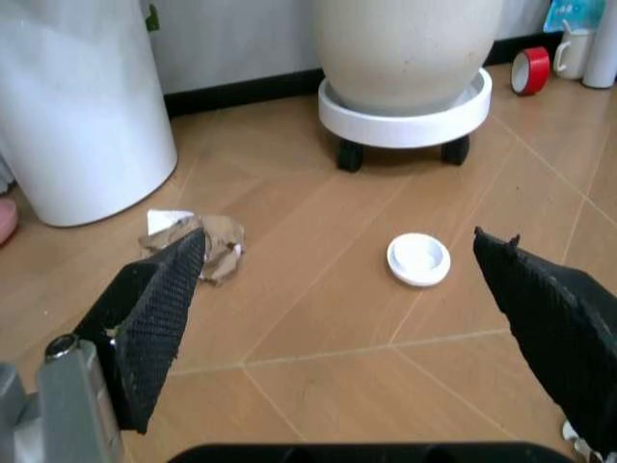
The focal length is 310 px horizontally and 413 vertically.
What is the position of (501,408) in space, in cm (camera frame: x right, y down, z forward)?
(22.1, 14.7, 34.5)

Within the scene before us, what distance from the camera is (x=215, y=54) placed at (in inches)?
41.32

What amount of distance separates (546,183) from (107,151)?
90.3 centimetres

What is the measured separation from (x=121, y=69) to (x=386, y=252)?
606 millimetres

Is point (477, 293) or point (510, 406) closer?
point (510, 406)

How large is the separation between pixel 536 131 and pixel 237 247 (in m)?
0.733

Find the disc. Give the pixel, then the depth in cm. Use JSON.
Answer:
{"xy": [418, 258], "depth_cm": 49.0}

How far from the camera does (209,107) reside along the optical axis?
111.3 cm

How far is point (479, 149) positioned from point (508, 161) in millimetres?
69

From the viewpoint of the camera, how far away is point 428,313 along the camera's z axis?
0.439 m

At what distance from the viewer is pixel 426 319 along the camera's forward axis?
0.433m

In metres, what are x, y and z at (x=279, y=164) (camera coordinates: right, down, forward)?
(-0.067, -0.132, 0.784)

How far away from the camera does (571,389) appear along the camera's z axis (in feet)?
0.264

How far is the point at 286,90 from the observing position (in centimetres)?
108.9

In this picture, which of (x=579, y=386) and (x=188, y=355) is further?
(x=188, y=355)

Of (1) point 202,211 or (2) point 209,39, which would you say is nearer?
(1) point 202,211

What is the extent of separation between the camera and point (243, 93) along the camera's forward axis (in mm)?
1093

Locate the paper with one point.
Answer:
(210, 242)

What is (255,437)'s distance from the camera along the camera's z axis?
0.357m
